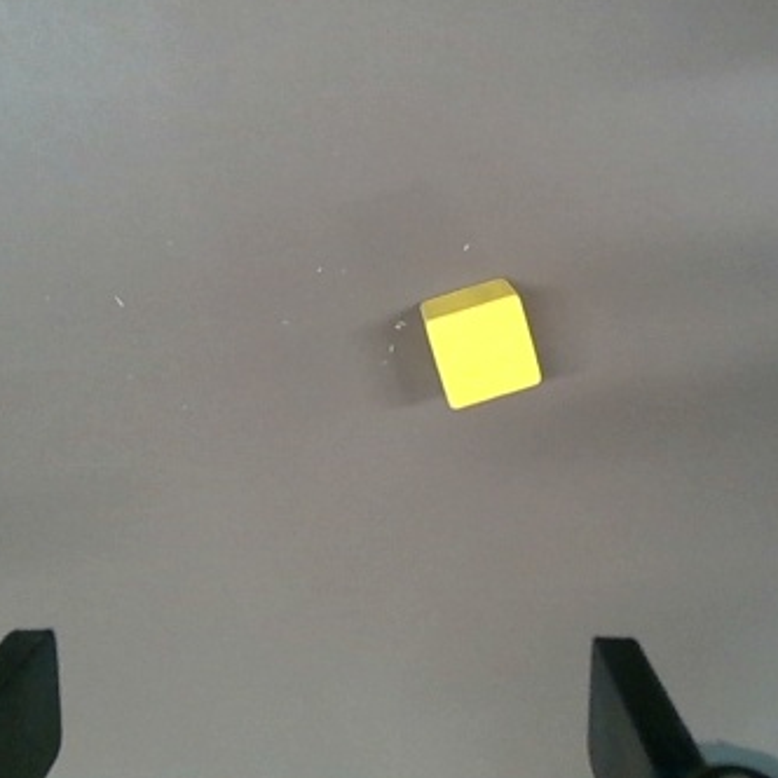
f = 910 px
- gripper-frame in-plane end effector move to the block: Right by 5.7 cm, then up by 1.6 cm
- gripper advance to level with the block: 29.5 cm
